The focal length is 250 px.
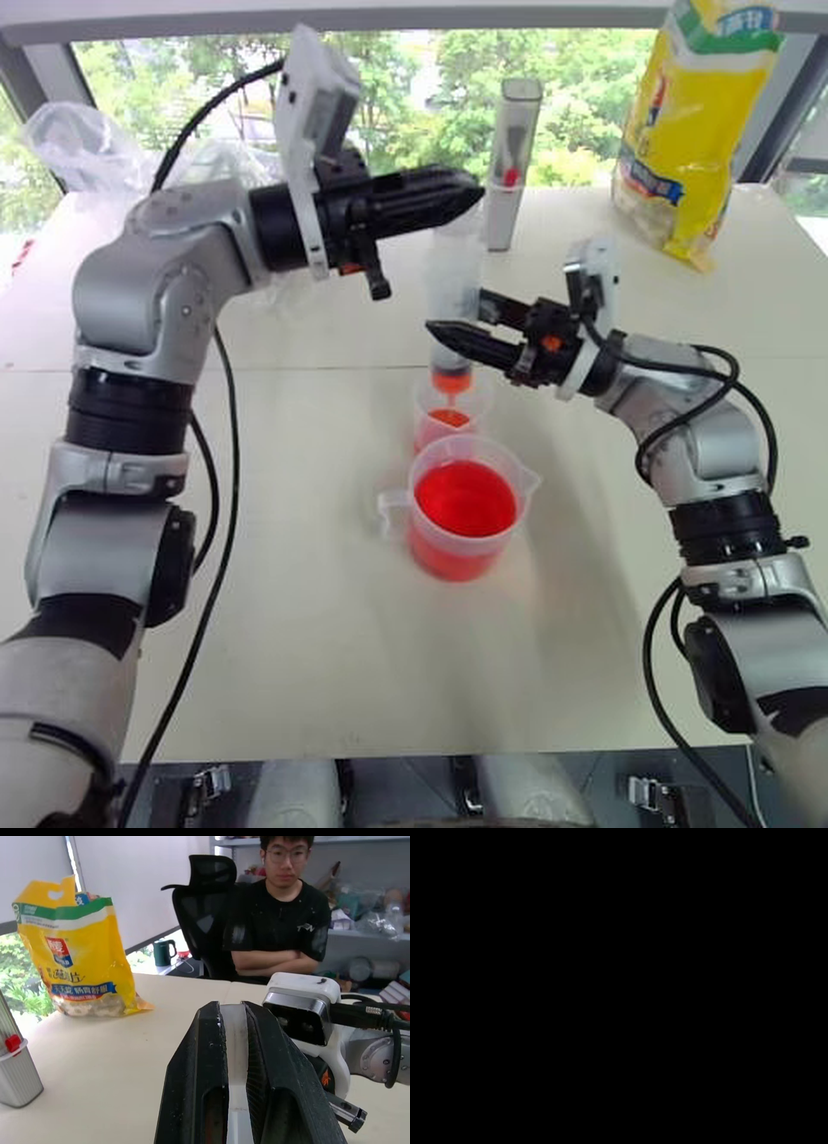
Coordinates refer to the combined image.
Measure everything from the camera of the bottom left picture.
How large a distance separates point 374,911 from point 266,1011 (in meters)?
1.626

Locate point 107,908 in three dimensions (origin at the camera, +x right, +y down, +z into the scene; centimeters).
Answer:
(-18.0, -15.3, 45.8)

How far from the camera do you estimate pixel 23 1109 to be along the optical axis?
351 millimetres

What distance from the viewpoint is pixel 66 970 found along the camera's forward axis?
48.2 cm

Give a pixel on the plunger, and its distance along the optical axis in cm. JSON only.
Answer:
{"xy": [236, 1080], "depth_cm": 8.9}

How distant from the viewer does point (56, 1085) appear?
0.387m

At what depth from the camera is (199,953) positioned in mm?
1217

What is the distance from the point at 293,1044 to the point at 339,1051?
151 mm

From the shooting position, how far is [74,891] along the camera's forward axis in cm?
43.2

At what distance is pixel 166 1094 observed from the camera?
0.062 m

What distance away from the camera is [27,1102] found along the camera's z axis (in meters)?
0.361

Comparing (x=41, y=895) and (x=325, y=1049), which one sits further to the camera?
(x=41, y=895)

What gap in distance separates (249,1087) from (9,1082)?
0.400 m

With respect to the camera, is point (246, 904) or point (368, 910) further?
point (368, 910)

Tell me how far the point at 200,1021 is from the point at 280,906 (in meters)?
0.990

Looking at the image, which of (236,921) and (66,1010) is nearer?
(66,1010)

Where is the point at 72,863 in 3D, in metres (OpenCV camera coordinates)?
(-0.480, -0.461, 0.894)

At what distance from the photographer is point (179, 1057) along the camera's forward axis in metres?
0.071
